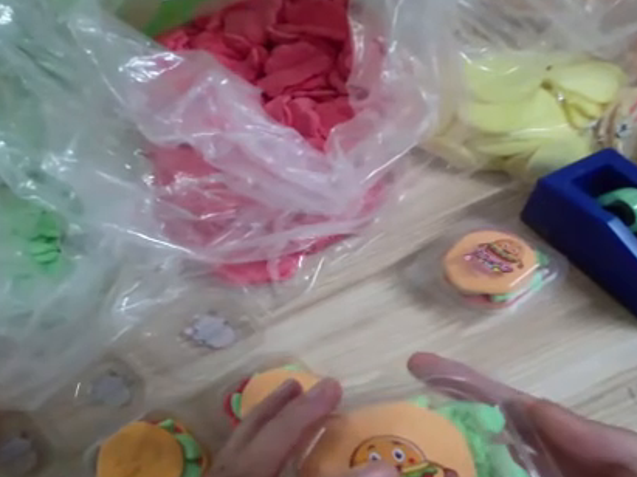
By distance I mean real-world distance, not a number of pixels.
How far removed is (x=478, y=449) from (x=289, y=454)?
5.9 cm

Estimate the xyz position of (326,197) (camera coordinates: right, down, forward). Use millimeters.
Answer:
(5, -29, 281)

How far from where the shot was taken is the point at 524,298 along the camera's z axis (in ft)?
1.053

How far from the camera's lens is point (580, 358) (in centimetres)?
31.1

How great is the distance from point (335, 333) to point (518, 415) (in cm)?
21.6

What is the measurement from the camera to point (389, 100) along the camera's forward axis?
0.326 metres

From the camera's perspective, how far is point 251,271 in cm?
38.1

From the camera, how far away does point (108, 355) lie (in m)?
0.359

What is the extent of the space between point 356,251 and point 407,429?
0.255 metres

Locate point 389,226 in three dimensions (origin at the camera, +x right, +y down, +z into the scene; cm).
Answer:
(5.9, -1.2, 39.6)

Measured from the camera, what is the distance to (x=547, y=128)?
0.361m

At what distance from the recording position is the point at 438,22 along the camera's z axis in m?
0.325

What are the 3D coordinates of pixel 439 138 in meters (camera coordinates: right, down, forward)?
(0.093, -0.098, 0.382)

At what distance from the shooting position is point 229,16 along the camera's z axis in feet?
1.605

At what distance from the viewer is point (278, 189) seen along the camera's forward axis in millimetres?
288
